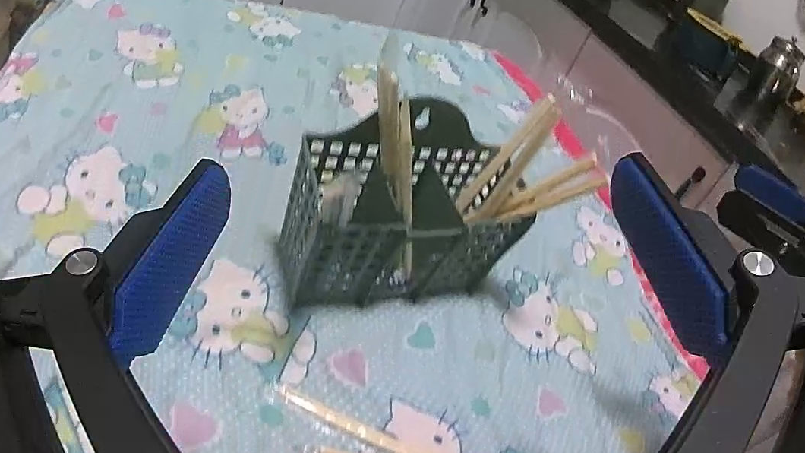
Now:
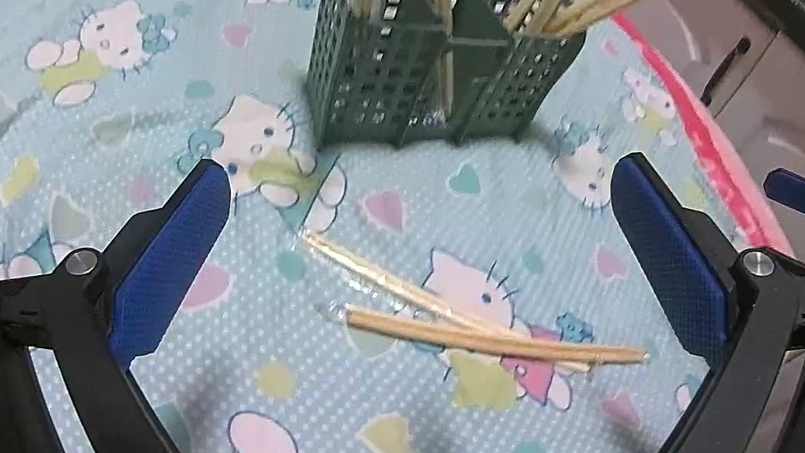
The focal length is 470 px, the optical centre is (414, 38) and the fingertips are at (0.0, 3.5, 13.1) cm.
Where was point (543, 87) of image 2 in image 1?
[495, 254]
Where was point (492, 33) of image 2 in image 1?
[448, 222]
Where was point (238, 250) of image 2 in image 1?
[225, 401]
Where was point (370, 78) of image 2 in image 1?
[338, 257]
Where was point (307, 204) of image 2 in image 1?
[282, 361]
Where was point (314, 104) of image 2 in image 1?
[287, 269]
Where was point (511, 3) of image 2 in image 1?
[469, 177]
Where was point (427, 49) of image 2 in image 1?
[389, 241]
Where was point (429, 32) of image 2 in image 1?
[391, 230]
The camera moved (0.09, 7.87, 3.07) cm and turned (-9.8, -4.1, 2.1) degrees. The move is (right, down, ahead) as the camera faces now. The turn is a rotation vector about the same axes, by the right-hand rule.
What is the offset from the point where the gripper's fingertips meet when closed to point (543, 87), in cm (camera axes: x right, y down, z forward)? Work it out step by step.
Match in image 1: (495, 254)
Lens distortion: too large to triangulate
Estimated depth ≈ 35.0 cm
Right of the camera ≈ 9.9 cm
Down from the camera ≈ 3.7 cm
Offset = (right, down, depth) - fingertips = (9.9, 3.7, 35.0) - (0.0, 3.5, 13.1) = (9.9, 0.2, 21.9) cm
Between the fingers? no
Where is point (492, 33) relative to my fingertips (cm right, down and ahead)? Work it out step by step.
Match in image 1: (448, 222)
Lens distortion: too large to triangulate
Estimated depth ≈ 31.7 cm
Right of the camera = (x - centre x) · depth / focal length = (492 - 414) · 31.7 / 470 = 5.3 cm
Down from the camera = (y - centre y) · depth / focal length = (33 - 38) · 31.7 / 470 = -0.3 cm
Offset = (right, down, depth) - fingertips = (5.3, -0.3, 31.7) - (0.0, 3.5, 13.1) = (5.3, -3.8, 18.6) cm
Between the fingers? no
